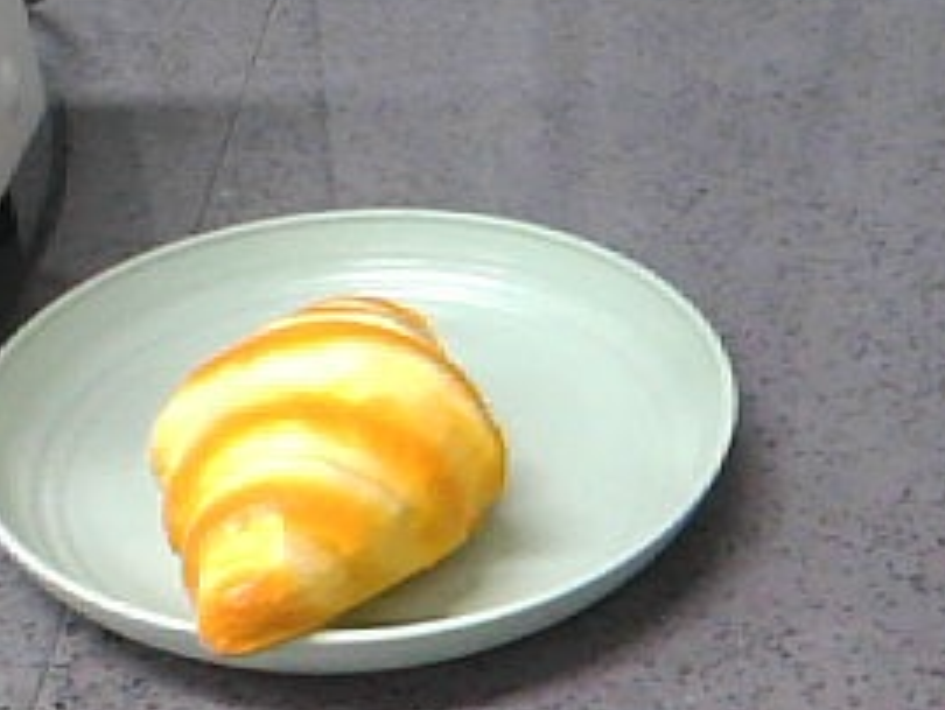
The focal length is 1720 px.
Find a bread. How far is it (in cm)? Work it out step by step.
Pixel: (323, 456)
Edge pixels: (172, 543), (466, 380)
Apparent span = sqrt((466 - 172)^2 + (543 - 380)^2) = 336 px
True span: about 7.6 cm
Distance from the camera = focal length * true span / apparent span = 1720 * 7.6 / 336 = 38.9 cm
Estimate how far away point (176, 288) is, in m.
0.501
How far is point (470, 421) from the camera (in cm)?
39.0
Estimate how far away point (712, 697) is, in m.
0.386
